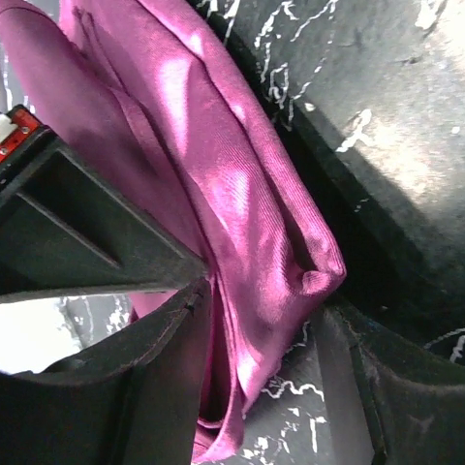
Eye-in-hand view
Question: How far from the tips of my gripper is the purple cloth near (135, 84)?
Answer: approximately 102 millimetres

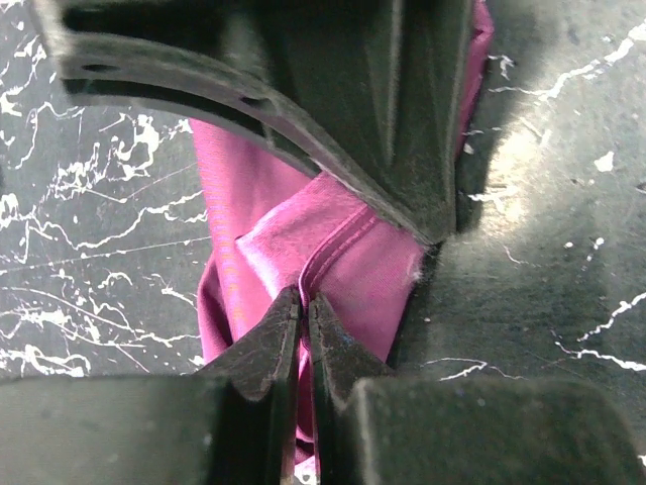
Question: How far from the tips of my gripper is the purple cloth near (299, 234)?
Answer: approximately 31 millimetres

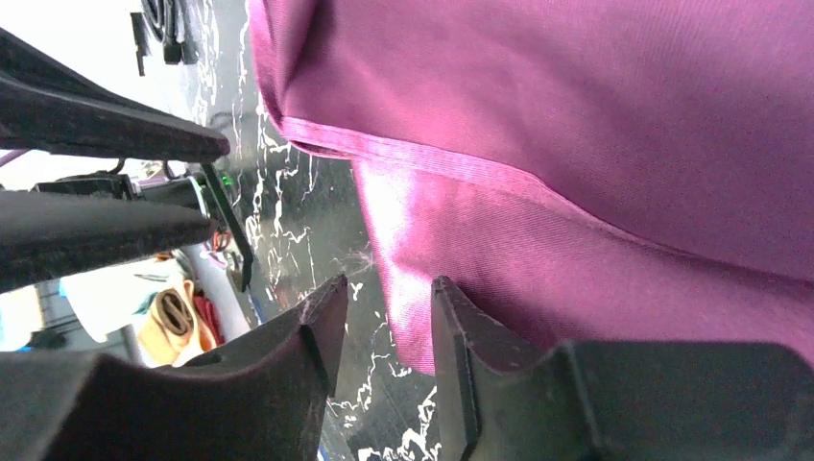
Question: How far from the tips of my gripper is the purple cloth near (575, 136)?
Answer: approximately 84 millimetres

